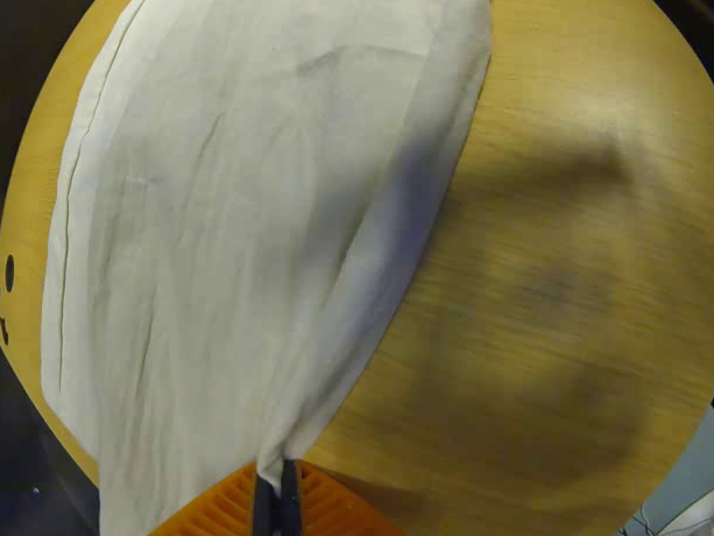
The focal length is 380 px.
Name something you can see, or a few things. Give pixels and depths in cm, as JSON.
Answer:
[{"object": "trousers", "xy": [257, 167], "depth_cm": 14.3}, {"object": "bench", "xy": [584, 261], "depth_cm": 9.3}]

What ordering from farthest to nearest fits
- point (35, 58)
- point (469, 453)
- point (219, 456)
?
point (35, 58) → point (219, 456) → point (469, 453)

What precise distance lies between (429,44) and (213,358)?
0.550ft

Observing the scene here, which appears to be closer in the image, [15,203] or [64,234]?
[64,234]

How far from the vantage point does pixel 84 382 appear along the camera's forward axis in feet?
0.674

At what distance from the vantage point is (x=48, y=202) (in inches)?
10.85

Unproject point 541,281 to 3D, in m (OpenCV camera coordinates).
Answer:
(0.053, 0.003, 0.098)

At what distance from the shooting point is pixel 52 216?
0.261 meters

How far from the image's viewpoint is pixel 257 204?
14.2cm

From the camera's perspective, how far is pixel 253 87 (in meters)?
0.148

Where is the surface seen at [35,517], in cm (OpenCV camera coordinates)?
(-48.6, 45.0, 28.7)

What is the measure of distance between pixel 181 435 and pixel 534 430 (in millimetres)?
159

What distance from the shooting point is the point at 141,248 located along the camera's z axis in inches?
6.89

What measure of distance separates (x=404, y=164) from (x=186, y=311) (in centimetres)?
11.8

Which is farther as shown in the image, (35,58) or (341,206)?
(35,58)

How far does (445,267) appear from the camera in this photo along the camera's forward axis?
0.111 m

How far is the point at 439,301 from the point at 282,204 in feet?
0.230

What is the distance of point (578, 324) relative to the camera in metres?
0.093
